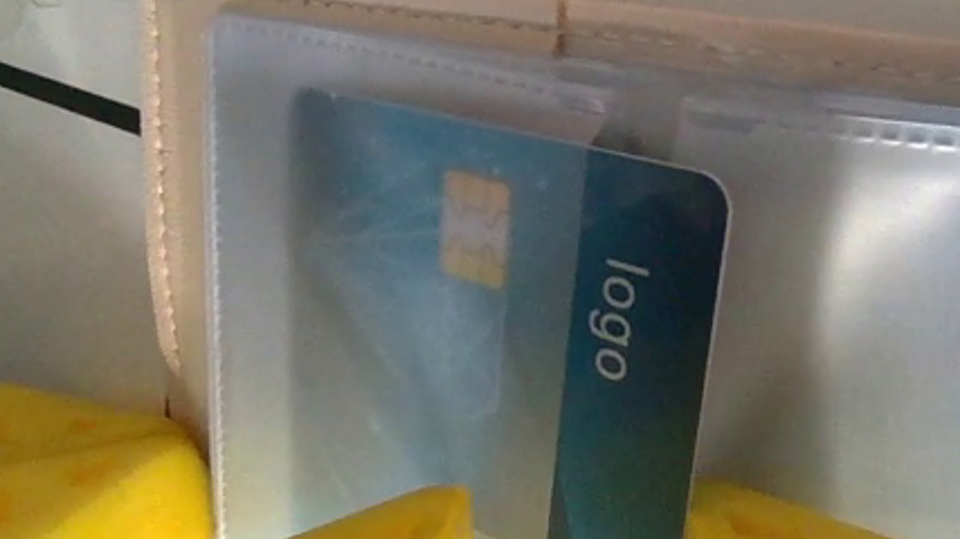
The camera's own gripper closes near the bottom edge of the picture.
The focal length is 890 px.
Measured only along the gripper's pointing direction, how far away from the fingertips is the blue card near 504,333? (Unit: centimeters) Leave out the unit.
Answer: 0.9
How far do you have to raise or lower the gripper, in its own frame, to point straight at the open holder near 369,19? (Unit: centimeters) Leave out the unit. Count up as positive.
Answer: 4.6
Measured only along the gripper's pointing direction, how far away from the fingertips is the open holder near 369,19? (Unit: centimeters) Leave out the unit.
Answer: 3.4
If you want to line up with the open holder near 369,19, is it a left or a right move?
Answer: left
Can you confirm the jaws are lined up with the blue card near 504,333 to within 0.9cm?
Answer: no
